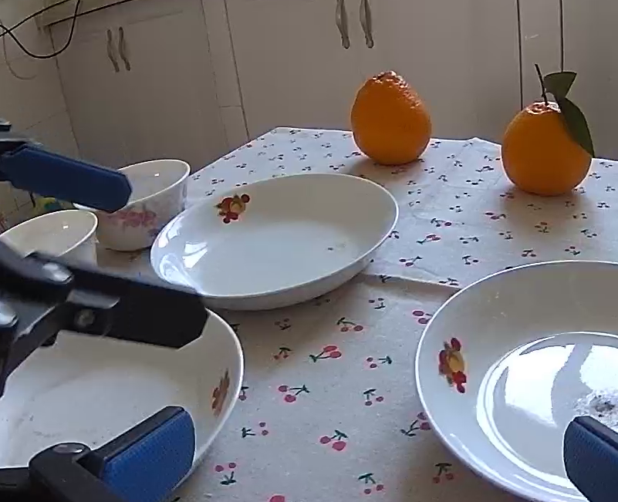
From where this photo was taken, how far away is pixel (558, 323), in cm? Around 30.9 centimeters.
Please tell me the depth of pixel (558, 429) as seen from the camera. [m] About 0.240 meters.
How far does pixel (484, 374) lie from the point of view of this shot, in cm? Roughly 28.8 centimeters.
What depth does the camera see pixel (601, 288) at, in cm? Maybe 30.4 centimeters.
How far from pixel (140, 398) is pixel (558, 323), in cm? About 24.5 centimeters.
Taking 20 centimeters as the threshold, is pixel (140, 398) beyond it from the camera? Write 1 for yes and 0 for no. 1
